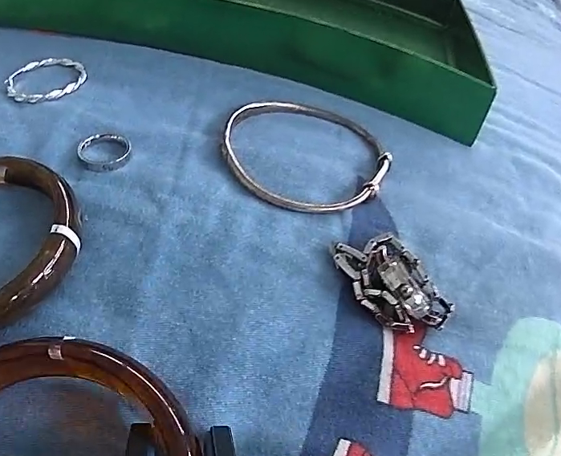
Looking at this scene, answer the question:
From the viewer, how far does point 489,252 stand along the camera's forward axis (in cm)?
18.5

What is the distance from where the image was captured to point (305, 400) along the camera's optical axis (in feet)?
0.415

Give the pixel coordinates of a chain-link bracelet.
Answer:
(394, 285)

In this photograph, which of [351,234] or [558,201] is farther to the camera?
[558,201]

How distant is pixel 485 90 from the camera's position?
0.718 feet

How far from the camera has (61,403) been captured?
112 mm

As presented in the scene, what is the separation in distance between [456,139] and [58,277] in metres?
0.196

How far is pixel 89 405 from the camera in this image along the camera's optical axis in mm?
113

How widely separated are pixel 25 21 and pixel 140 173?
0.536 ft

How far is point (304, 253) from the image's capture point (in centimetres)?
16.1

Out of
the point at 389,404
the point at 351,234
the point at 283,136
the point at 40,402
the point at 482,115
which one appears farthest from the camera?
the point at 482,115

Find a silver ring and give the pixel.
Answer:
(105, 152)

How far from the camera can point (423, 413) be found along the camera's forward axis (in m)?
0.131

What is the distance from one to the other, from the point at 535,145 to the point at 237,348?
23.5cm

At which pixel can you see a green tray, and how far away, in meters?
[169,20], 0.237 meters

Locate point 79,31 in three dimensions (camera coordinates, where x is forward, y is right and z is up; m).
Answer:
(0.251, -0.108, 0.117)

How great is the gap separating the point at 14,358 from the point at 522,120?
1.022 feet

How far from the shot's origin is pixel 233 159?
18.6 cm

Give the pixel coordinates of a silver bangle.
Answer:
(302, 156)

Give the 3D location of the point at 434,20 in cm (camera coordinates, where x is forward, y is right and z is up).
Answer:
(39.5, 14.1, 18.3)

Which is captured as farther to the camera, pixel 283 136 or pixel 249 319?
pixel 283 136
